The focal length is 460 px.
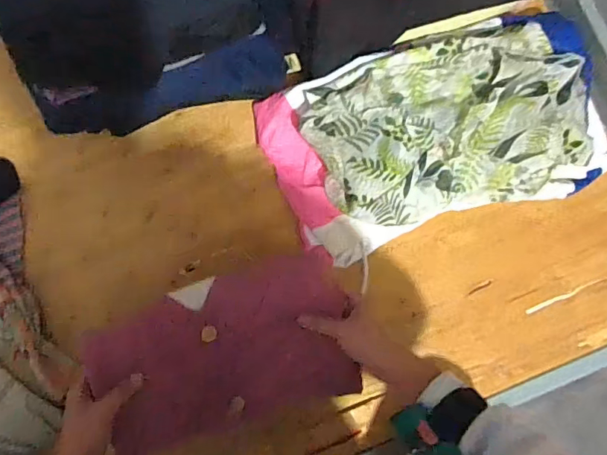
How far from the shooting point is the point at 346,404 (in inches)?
27.11

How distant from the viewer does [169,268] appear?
27.74 inches

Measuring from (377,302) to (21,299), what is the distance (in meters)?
0.534

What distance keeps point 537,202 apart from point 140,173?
0.633m

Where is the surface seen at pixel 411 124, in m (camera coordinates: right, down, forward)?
(0.153, -0.146, 0.693)

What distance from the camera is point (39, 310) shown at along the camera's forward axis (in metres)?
0.641

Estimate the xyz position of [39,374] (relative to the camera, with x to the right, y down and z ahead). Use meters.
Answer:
(-0.365, 0.203, 0.598)

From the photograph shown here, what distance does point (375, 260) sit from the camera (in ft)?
2.413

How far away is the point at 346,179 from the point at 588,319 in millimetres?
437

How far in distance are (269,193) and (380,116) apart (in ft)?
0.663

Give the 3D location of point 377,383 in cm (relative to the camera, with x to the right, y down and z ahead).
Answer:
(11.1, 23.8, 70.3)

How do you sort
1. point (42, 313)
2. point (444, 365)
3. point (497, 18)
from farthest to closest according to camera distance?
point (497, 18) > point (444, 365) > point (42, 313)

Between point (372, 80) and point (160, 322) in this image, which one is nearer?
point (160, 322)

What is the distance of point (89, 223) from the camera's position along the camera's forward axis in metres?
0.705

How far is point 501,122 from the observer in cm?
71.9

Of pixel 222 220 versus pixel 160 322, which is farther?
pixel 222 220

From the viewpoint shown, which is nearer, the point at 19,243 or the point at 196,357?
the point at 196,357

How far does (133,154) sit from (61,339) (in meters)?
0.305

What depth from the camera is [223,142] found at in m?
0.747

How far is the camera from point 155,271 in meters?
0.700

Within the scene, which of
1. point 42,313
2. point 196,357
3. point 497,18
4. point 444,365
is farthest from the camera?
point 497,18

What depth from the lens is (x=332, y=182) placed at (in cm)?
69.8

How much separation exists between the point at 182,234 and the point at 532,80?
56.8cm
